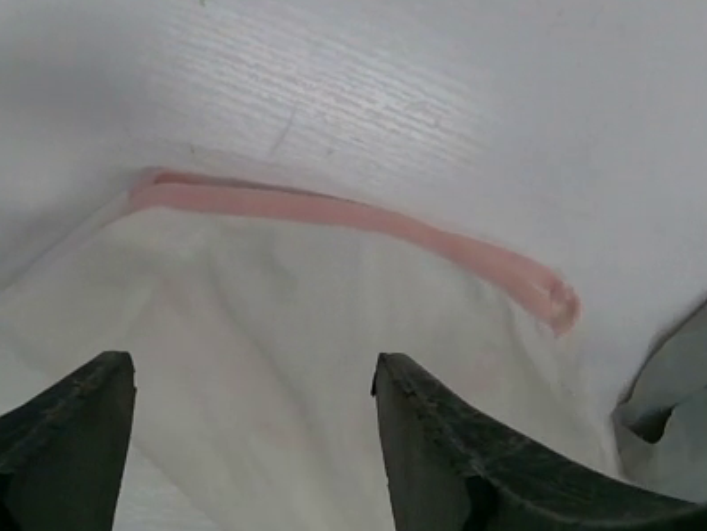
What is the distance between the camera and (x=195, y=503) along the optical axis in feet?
0.809

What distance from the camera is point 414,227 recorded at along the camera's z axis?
255 mm

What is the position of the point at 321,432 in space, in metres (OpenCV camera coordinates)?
(-0.012, 0.063, 0.263)

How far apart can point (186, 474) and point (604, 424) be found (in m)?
0.197

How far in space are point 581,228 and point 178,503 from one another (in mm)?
190

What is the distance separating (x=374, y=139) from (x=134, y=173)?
8.1cm

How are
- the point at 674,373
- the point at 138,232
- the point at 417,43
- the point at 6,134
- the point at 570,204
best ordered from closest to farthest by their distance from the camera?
the point at 6,134 < the point at 138,232 < the point at 417,43 < the point at 570,204 < the point at 674,373

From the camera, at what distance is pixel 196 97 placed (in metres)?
0.207

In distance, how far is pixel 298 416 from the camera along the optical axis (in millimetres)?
256

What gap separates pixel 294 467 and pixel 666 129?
20.1 centimetres

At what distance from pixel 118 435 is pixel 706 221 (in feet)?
0.904

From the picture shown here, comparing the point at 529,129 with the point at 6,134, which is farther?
the point at 529,129

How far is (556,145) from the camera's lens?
27.3cm

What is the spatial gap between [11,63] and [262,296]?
0.105 metres

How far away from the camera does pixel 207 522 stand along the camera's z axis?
0.824ft

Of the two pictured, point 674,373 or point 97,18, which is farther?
point 674,373

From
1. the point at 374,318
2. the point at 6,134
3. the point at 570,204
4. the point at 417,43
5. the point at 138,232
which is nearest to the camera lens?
the point at 6,134

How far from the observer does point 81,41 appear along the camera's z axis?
0.188 metres

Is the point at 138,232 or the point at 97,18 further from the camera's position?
the point at 138,232

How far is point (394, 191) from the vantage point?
0.247 metres

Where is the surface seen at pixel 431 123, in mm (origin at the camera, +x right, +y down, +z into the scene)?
(26, -49, 246)

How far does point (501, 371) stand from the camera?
0.965 ft

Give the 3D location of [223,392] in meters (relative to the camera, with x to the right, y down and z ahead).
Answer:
(-0.046, 0.045, 0.239)
